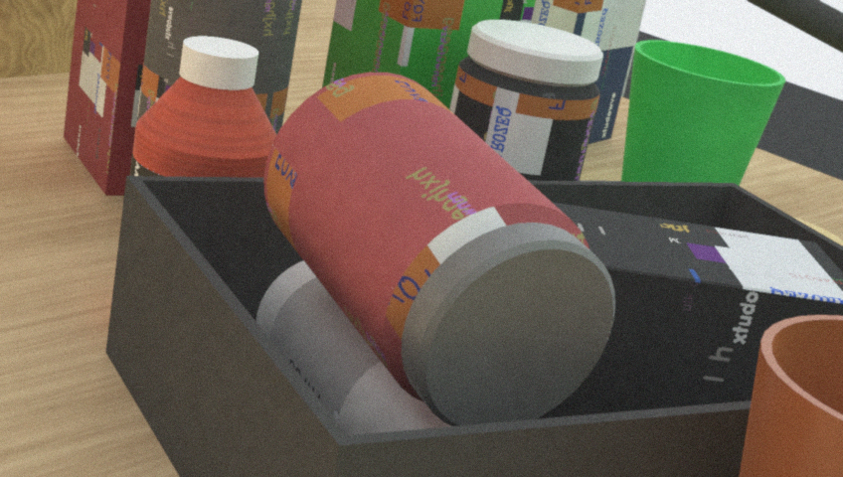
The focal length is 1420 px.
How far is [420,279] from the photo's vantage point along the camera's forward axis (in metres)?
0.424

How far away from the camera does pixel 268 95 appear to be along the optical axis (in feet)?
2.135

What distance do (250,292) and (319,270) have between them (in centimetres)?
10.9

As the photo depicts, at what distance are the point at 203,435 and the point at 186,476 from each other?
0.076 ft

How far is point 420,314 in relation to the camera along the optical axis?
41.9 cm

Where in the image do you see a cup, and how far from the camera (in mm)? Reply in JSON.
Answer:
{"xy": [695, 113], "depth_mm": 797}

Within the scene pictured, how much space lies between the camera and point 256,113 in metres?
0.571

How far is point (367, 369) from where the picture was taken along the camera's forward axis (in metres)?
0.488

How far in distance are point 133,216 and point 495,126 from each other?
0.195 m

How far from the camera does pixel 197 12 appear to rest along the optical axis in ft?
2.050

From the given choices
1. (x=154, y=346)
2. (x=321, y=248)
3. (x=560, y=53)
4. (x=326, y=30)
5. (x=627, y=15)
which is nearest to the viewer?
(x=321, y=248)

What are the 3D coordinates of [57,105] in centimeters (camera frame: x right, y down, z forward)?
(-21.7, -7.9, 84.7)

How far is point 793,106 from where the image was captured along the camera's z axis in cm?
511.6

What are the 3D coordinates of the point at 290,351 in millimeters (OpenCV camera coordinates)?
(-48, 42, 526)

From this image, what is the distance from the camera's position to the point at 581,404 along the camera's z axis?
546 mm

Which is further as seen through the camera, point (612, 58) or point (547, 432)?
point (612, 58)

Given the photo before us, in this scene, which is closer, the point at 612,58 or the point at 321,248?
the point at 321,248

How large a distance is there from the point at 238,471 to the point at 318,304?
9.9 centimetres
